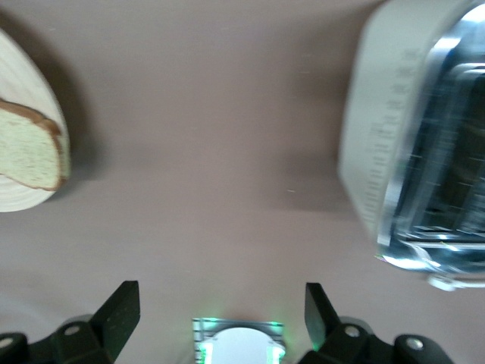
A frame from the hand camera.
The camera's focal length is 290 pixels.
| side shift to align with the bread (cm; count right as positive) | -28.5 |
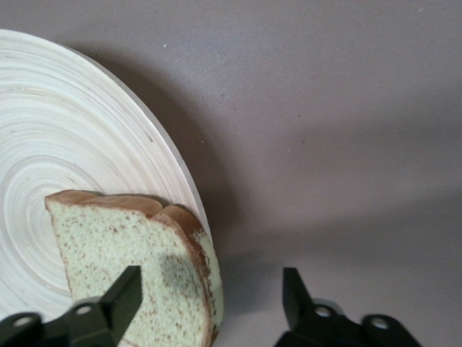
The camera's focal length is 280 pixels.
| side shift to align with the plate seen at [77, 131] (cm; use signs: + is right) | -10.4 |
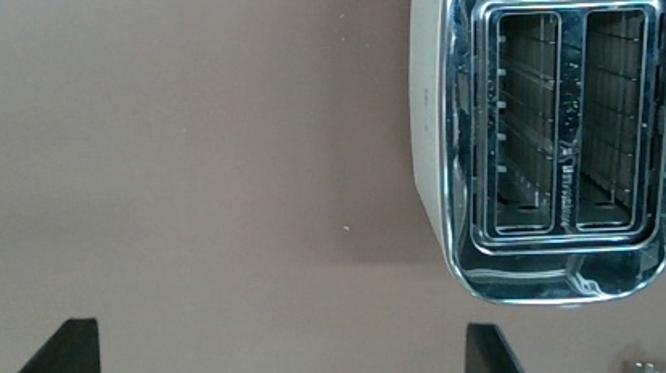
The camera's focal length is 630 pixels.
| side shift to align with the toaster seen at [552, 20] (cm; use signs: + is right) | +15.1 |
